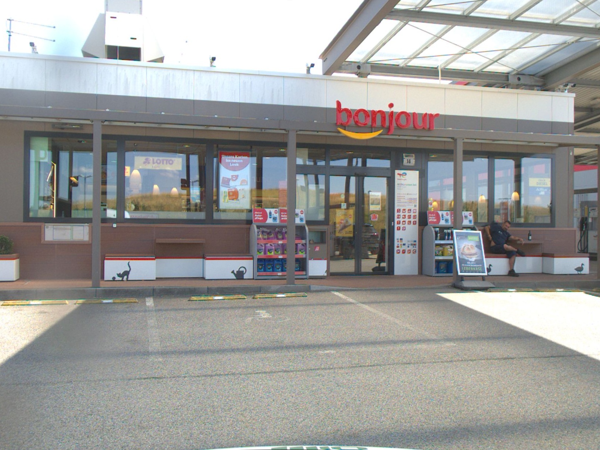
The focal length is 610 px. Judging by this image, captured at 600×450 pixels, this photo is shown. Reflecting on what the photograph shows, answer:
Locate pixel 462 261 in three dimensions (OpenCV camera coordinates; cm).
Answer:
(337, 73, 1263)

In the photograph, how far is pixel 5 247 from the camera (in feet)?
38.4

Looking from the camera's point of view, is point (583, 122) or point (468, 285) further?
point (583, 122)

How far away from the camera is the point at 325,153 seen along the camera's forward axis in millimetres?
16623

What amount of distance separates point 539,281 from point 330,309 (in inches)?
229

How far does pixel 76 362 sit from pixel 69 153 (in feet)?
36.7

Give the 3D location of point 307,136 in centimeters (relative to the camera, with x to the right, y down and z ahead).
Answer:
(17, -191, 1364)

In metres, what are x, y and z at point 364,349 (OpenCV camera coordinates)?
(0.74, 1.37, 7.01)

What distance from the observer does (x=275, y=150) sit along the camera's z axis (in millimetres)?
16232

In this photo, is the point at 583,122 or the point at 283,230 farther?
the point at 583,122

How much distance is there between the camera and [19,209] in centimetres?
1202

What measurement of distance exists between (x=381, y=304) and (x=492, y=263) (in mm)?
5165

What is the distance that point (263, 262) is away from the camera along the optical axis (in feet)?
41.9

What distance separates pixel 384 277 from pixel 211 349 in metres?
7.35

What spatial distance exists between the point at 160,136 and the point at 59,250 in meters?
3.03

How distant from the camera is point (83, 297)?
1066 centimetres

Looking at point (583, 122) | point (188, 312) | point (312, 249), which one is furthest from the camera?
point (583, 122)

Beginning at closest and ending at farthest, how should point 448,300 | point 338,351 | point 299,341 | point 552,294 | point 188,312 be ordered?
point 338,351, point 299,341, point 188,312, point 448,300, point 552,294

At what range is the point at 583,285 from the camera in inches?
533

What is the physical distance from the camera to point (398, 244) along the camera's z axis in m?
14.3

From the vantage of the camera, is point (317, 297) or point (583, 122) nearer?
point (317, 297)

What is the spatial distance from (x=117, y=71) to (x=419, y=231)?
760cm

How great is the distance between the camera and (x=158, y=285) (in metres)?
11.4
